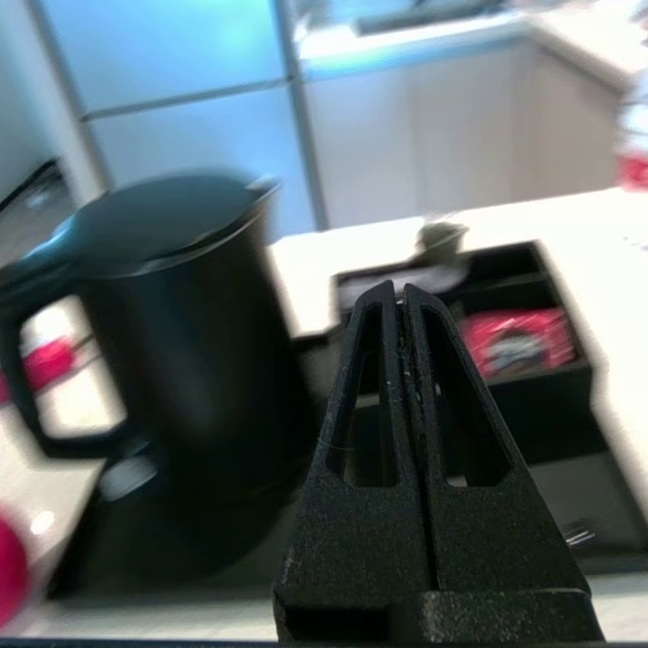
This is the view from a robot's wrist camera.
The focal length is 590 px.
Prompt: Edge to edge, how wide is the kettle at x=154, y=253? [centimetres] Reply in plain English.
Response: The estimated width of the kettle at x=154, y=253 is 15.8 centimetres.

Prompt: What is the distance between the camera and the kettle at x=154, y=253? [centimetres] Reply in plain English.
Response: The distance between the lens and the kettle at x=154, y=253 is 30.2 centimetres.

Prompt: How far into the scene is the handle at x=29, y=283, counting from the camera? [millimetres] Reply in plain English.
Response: Looking through the camera, the handle at x=29, y=283 is about 306 millimetres away.

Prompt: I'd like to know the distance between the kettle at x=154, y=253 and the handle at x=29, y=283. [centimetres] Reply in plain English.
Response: The vector from the kettle at x=154, y=253 to the handle at x=29, y=283 has a length of 6.9 centimetres.

